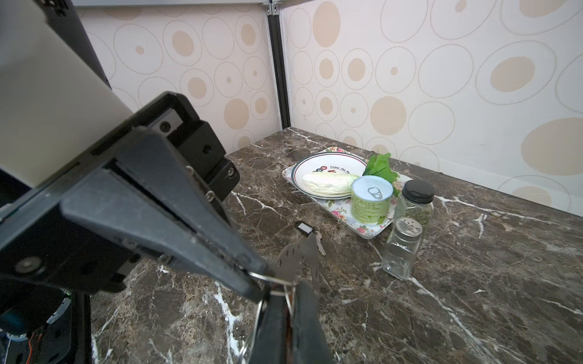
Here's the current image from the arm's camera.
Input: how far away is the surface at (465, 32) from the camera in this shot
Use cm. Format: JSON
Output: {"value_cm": 41.0}
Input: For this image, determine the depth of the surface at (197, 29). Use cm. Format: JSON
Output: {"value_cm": 60.1}
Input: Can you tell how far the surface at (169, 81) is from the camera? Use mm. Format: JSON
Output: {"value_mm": 596}
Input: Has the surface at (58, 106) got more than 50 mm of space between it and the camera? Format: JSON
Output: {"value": true}
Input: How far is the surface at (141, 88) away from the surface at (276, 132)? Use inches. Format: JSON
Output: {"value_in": 19.9}
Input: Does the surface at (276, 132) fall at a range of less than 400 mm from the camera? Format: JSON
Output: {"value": false}
